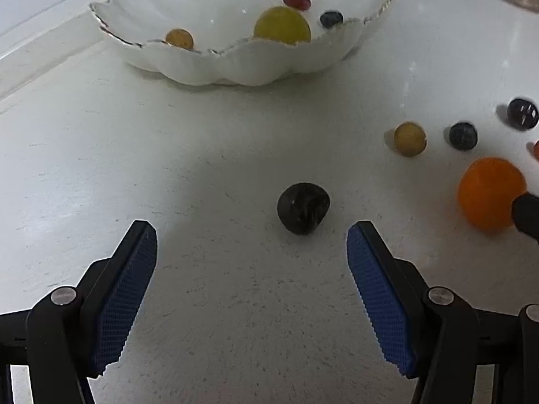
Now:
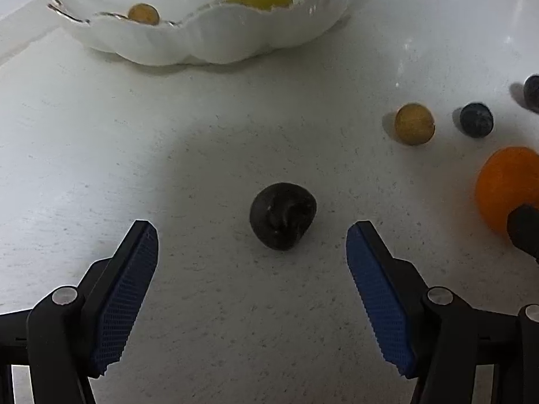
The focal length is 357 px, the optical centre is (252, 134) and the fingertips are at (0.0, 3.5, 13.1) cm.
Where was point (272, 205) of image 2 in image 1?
[296, 199]
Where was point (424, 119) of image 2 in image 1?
[417, 134]
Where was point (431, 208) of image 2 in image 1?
[422, 209]
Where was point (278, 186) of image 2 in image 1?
[300, 185]
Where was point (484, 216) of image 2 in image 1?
[466, 213]
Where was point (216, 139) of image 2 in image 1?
[246, 148]
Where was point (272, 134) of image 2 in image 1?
[293, 145]
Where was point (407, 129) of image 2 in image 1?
[403, 143]
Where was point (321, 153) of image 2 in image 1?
[332, 161]
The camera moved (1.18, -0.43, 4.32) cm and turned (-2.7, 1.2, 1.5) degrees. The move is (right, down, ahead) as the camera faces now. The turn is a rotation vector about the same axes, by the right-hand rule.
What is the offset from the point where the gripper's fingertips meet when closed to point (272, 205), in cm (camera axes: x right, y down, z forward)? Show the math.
In image 1: (296, 199)
Lens distortion: small
With the camera's turn undone = (296, 199) rotated by (2.7, -1.2, -1.5) degrees = (290, 181)
Parallax in y = 181 - 205 = -24 px
Pixels from centre = 181 - 134 = 47 px
Depth = (focal length * move down - pixels from centre * move ahead) / parallax = (357 * (-0.43) - 47 * 4.32) / (-24) = (-153.51 - 203.04) / (-24) = -356.55 / (-24) = 14.9 cm
Right of the camera = (x - centre x) * depth / focal length = (272 - 252) * 14.9 / 357 = 0.8 cm
Down from the camera = (y - centre y) * depth / focal length = (205 - 134) * 14.9 / 357 = 3.0 cm
From the fingertips = (right, down, depth) - fingertips = (0.8, 3.0, 14.9) - (0.0, 3.5, 13.1) = (0.8, -0.5, 1.8) cm
Would closing now pinch that exact spot? no
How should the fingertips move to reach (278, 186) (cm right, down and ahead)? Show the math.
In image 1: (300, 185)
Lens distortion: small
With the camera's turn undone = (300, 185) rotated by (2.7, -1.2, -1.5) degrees = (293, 167)
Parallax in y = 167 - 186 = -19 px
Pixels from centre = 167 - 134 = 33 px
Depth = (focal length * move down - pixels from centre * move ahead) / parallax = (357 * (-0.43) - 33 * 4.32) / (-19) = (-153.51 - 142.56) / (-19) = -296.07 / (-19) = 15.6 cm
Right of the camera = (x - centre x) * depth / focal length = (278 - 252) * 15.6 / 357 = 1.1 cm
Down from the camera = (y - centre y) * depth / focal length = (186 - 134) * 15.6 / 357 = 2.3 cm
From the fingertips = (right, down, depth) - fingertips = (1.1, 2.3, 15.6) - (0.0, 3.5, 13.1) = (1.1, -1.2, 2.5) cm
Would closing now pinch that exact spot? no
